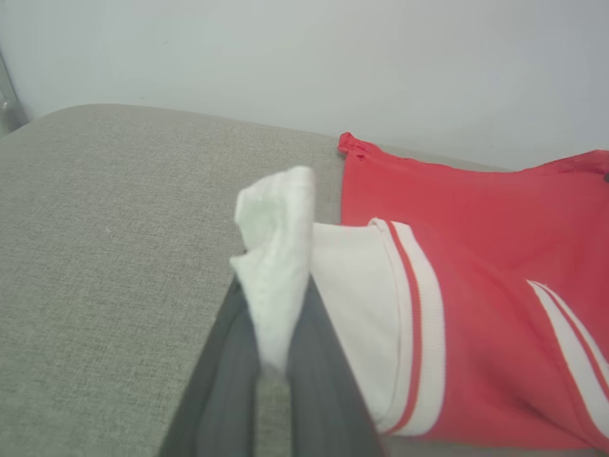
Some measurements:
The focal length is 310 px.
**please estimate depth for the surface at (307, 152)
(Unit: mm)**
About 377 millimetres

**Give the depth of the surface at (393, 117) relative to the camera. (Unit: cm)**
About 59.3 centimetres

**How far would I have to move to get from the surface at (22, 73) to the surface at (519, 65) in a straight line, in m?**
About 0.946 metres

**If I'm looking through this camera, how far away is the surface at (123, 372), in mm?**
About 161 millimetres

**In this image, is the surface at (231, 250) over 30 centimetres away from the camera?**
No

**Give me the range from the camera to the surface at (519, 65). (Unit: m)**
About 0.522 metres

